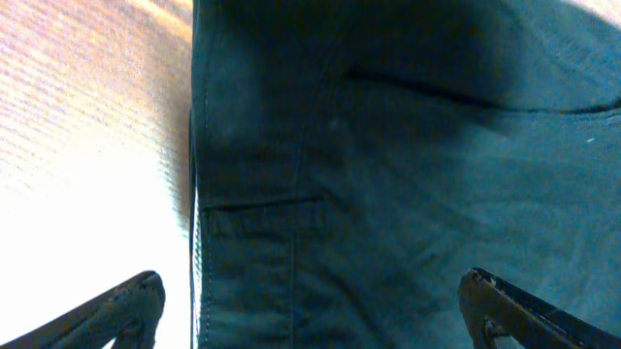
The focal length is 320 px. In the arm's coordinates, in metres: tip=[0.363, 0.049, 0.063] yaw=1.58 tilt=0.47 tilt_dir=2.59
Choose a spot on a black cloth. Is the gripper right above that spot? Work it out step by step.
Black cloth: pixel (406, 121)
Spot straight below the gripper: (274, 229)
Offset right in the picture: about 0.074 m
Offset up in the picture: about 0.059 m
Picture right, in the arm's axes = (cos(yaw), sin(yaw)) = (cos(1.58), sin(1.58)) = (-0.009, 1.000)
Picture up, in the arm's axes = (-sin(yaw), cos(yaw)) = (-1.000, -0.009)
Move = offset right * picture right + offset up * picture up = 0.074 * (-0.009, 1.000) + 0.059 * (-1.000, -0.009) = (-0.060, 0.073) m
Goal = tip + move = (0.363, 0.049) + (-0.060, 0.073) = (0.303, 0.122) m
Length of the move = sqrt((-0.060)^2 + 0.073^2) = 0.094 m
Lined up (within 0.02 m)? 0.094 >= 0.02, so no
